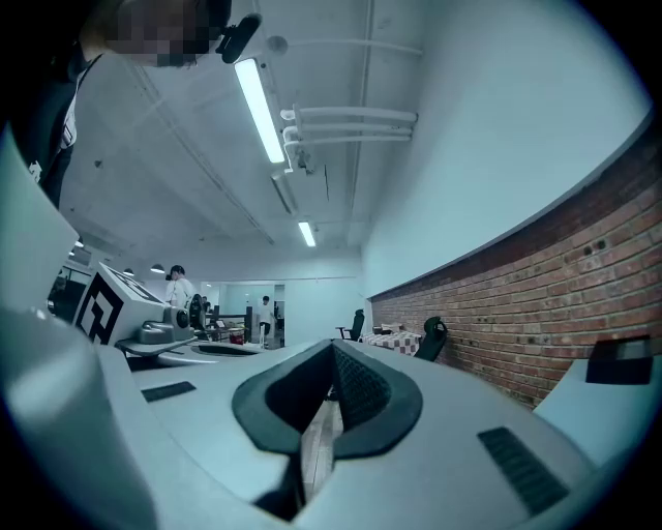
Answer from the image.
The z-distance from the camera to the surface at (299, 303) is 4.53 m.
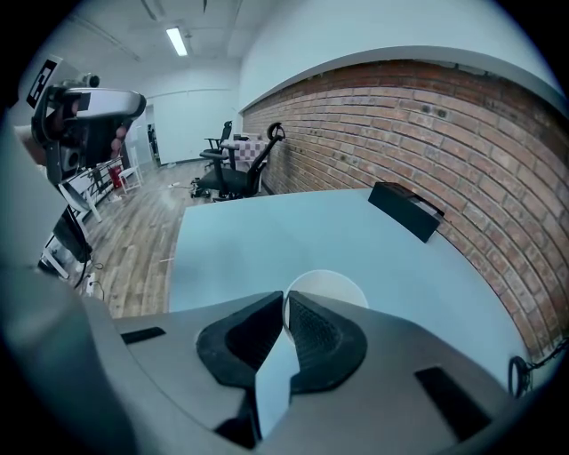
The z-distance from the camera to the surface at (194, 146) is 3.18 m.
